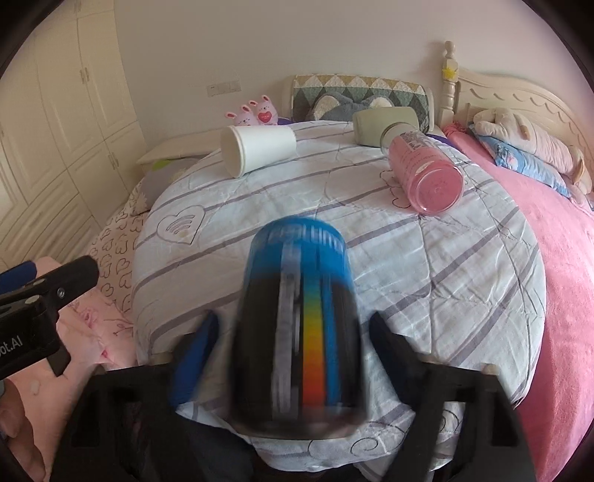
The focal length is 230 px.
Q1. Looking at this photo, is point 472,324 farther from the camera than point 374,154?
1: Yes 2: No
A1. 2: No

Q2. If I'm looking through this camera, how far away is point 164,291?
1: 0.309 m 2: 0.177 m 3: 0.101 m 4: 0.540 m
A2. 2: 0.177 m

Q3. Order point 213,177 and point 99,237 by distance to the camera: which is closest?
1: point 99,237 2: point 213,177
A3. 2: point 213,177

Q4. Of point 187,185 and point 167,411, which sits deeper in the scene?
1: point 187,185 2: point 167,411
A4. 1: point 187,185

